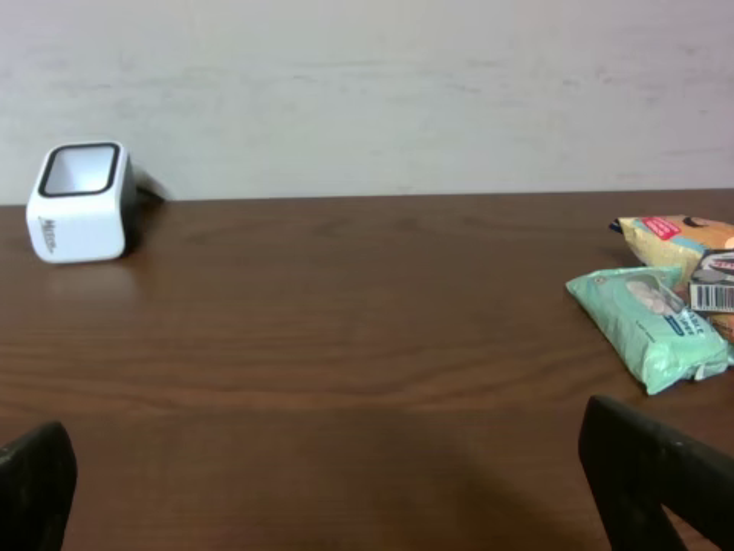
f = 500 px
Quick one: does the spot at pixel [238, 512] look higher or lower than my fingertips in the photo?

Lower

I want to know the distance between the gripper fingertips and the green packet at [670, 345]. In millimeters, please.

325 mm

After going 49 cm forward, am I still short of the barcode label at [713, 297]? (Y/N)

N

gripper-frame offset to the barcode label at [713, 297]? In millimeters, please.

Right: 265 mm, down: 80 mm, forward: 221 mm

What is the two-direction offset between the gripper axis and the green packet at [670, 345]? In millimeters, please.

Right: 232 mm, down: 105 mm

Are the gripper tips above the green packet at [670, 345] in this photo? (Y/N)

N

